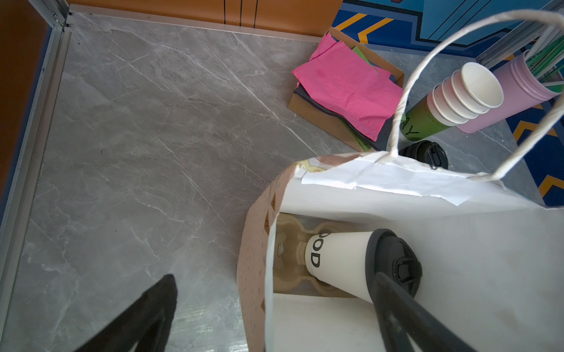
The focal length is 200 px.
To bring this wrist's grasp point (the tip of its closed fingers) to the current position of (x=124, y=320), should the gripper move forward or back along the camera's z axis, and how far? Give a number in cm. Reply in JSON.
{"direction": "back", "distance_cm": 2.7}

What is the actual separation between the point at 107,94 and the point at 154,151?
0.137 meters

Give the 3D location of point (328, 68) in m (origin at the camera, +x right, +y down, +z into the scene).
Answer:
(0.118, -0.214, 0.435)

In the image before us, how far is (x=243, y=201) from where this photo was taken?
0.357 metres

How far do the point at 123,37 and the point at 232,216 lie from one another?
0.405 metres

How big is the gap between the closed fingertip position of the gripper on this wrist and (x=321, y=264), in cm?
21.7

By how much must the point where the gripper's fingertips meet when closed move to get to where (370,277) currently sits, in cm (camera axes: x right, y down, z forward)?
(10.5, 5.6, 12.1)

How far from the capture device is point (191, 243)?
0.321 m

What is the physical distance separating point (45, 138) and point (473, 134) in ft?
3.104

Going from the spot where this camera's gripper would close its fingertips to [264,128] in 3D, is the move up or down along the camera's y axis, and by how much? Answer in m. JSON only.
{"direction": "up", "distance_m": 0.136}

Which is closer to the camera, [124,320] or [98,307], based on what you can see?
[124,320]

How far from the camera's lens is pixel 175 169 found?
0.348 metres

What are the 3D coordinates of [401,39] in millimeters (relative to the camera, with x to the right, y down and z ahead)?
(379, -372, 589)

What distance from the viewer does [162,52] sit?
16.06 inches

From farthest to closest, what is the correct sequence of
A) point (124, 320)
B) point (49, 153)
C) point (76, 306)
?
1. point (49, 153)
2. point (76, 306)
3. point (124, 320)

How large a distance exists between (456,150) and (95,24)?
867 millimetres

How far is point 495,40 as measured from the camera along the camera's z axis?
2.061 ft

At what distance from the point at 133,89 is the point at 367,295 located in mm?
484

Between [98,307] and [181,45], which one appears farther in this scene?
[181,45]

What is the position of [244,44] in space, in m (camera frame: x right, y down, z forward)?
(-0.070, -0.279, 0.461)

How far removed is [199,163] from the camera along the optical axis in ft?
1.183

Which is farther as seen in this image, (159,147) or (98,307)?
(159,147)

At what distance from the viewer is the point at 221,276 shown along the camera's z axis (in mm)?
317

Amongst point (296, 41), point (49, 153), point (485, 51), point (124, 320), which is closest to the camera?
point (124, 320)

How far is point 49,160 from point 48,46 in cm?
24.5

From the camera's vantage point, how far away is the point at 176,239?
12.50 inches

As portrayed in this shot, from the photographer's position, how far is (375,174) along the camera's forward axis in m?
0.135
